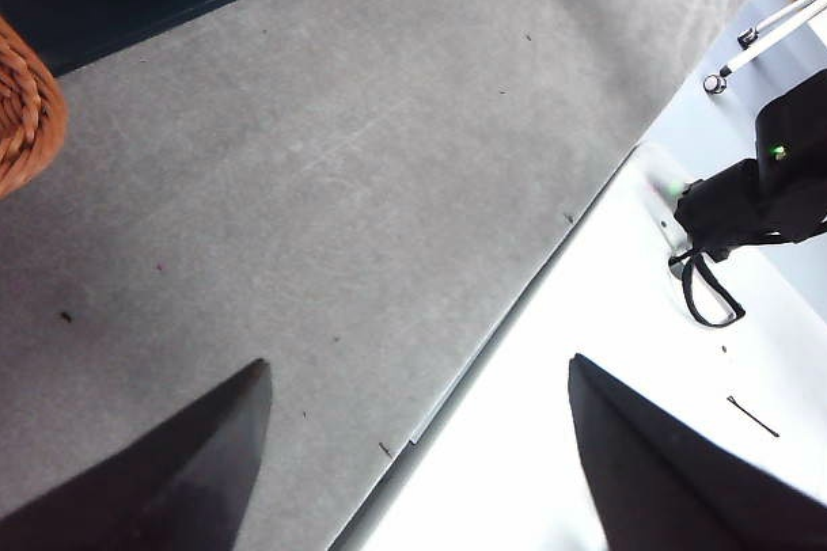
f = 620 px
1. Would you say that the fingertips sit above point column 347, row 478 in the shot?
yes
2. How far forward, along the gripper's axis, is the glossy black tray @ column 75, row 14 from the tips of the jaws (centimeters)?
22.5
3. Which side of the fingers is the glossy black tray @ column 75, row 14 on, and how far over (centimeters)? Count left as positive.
+17.6
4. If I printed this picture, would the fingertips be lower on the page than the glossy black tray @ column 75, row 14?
yes
